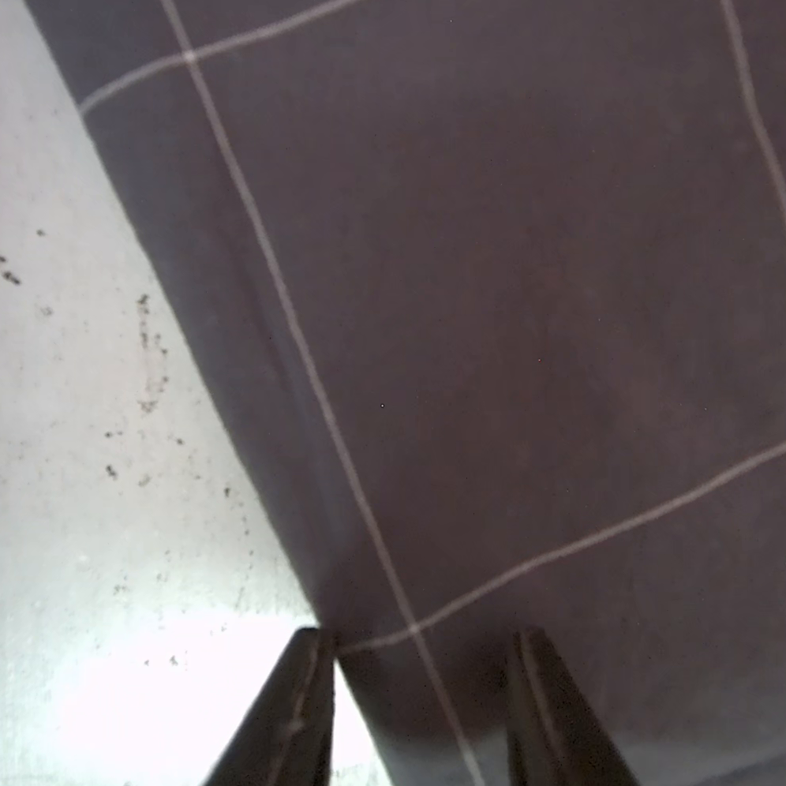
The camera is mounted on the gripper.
wrist camera vertical offset from the gripper's centerline to the pillowcase at [601, 252]
Answer in a sentence.
Viewed through the wrist-mounted camera, the pillowcase at [601, 252] is displaced vertically from the gripper's boresight by 6.3 centimeters up.
Is the pillowcase at [601, 252] left or right of the gripper, and by how much? Answer in a sentence.
Laterally, the pillowcase at [601, 252] lies away from the gripper tips by 2.7 centimeters right.
Advance the TCP 5 centimeters along its approach direction: would it remain short of the pillowcase at [601, 252]? Reply YES or NO.
NO
